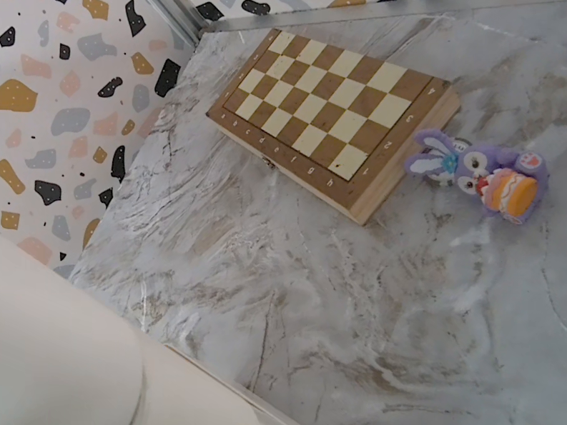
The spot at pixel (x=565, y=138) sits 37.2 centimeters from the camera.
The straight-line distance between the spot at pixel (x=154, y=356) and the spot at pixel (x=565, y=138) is 34.0 centimeters.
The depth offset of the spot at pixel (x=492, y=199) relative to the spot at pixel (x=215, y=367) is -8.1 centimeters.
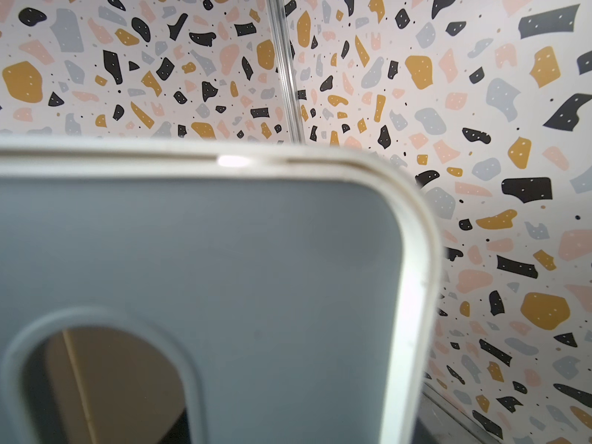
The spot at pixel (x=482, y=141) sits 38.4 centimeters from the camera.
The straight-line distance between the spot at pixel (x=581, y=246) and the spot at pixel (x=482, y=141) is 18.2 centimeters.
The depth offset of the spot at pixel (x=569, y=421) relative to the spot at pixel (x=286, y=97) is -28.9 centimeters.
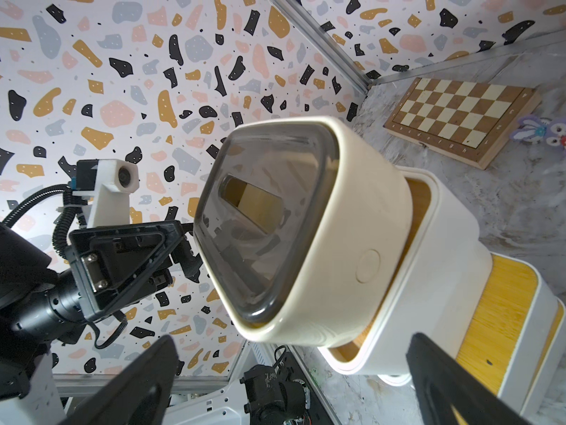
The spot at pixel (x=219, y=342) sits 77.7 centimeters from the camera.
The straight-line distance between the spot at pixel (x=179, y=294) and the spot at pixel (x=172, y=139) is 39.4 centimeters.
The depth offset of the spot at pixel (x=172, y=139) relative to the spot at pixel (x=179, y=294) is -9.1 centimeters.
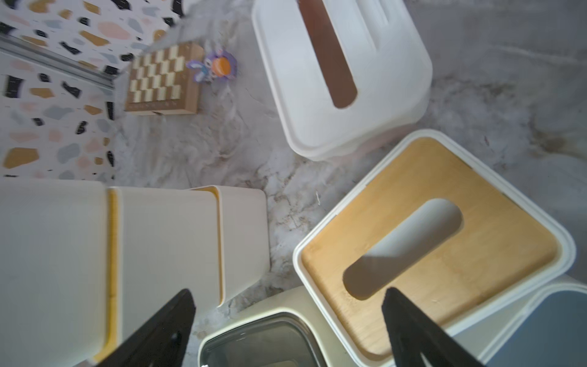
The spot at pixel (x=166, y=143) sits 45.9 centimeters from the camera.
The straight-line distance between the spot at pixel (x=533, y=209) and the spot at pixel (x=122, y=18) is 74.7 centimeters.
